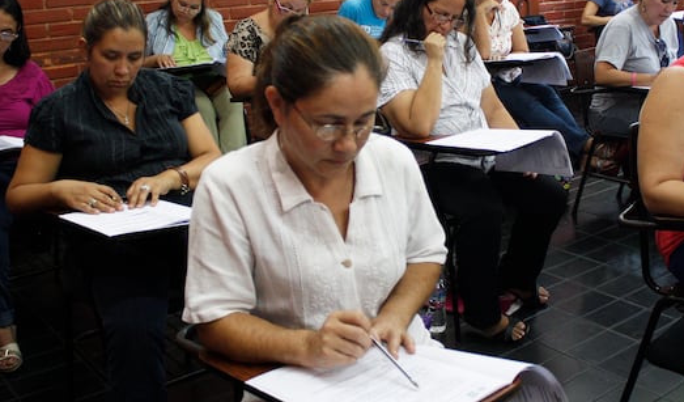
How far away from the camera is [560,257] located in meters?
3.94

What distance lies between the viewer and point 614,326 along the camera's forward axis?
3.19 meters

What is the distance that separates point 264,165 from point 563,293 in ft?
7.52

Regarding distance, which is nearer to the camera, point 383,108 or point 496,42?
point 383,108

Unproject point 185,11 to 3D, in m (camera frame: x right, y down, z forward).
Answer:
(-0.99, -1.20, 5.20)

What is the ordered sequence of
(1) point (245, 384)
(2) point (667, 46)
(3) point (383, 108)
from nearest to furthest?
(1) point (245, 384), (3) point (383, 108), (2) point (667, 46)

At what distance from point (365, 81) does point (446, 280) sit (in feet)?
6.98

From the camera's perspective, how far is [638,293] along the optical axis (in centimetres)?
346

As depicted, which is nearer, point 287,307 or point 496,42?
point 287,307

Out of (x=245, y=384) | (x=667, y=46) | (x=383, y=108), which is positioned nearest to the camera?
(x=245, y=384)

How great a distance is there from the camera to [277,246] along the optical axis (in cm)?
155

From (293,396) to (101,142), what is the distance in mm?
1436

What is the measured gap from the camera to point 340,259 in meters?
1.57

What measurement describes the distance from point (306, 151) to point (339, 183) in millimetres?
132

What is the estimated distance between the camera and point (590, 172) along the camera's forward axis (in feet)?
14.5

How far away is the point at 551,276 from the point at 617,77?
115 cm

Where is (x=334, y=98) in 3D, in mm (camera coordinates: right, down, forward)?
(-14, -182, 1456)

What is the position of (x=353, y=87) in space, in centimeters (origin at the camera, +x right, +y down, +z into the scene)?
(2, -20, 146)

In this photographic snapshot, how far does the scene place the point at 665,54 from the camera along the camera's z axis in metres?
4.39

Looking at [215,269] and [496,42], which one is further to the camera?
[496,42]

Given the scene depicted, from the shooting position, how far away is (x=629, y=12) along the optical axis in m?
4.28

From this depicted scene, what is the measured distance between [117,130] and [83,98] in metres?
0.14

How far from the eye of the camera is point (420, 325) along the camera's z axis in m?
1.71
